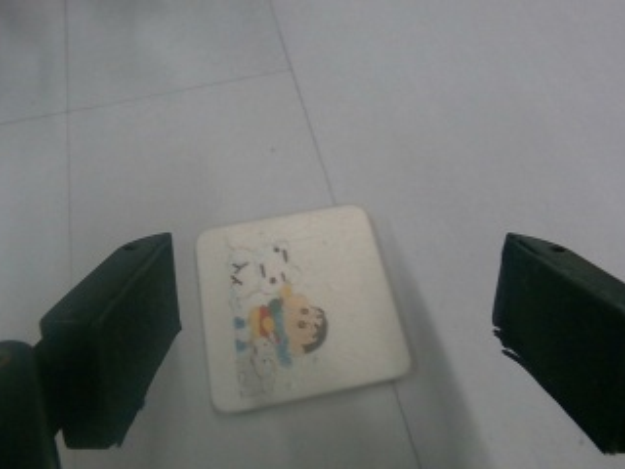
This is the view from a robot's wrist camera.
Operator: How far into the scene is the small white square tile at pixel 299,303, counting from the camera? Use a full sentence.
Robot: By my estimate, the small white square tile at pixel 299,303 is 0.127 m from the camera.
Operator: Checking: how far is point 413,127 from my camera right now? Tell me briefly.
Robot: The depth of point 413,127 is 0.164 m.
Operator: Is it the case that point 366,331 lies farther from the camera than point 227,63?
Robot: no
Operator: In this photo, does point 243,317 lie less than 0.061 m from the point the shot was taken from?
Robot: no
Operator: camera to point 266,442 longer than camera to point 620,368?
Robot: yes
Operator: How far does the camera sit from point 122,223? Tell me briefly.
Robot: Point 122,223 sits 0.144 m from the camera.
